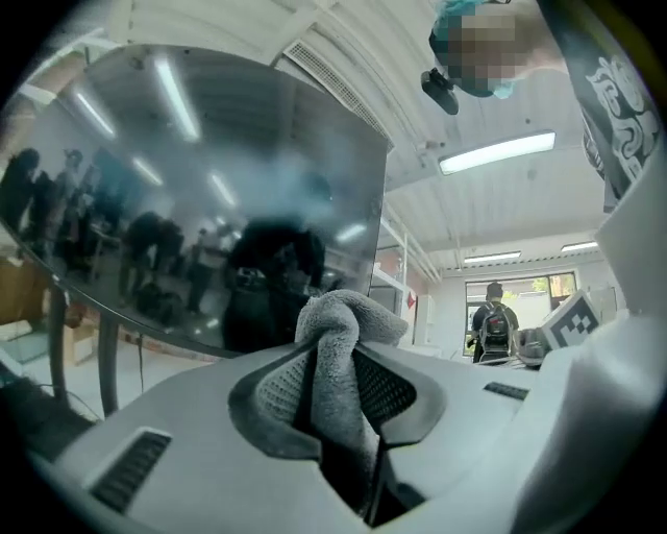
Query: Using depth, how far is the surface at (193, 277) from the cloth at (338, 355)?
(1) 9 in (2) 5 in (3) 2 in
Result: 1
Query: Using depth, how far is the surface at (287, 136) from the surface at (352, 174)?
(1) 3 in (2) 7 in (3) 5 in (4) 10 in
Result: 2
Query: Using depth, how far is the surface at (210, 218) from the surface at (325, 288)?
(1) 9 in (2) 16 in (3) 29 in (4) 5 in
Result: 1
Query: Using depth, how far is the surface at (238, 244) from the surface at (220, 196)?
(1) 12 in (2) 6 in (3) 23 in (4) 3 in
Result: 4
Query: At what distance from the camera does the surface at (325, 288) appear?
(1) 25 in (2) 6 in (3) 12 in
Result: 3
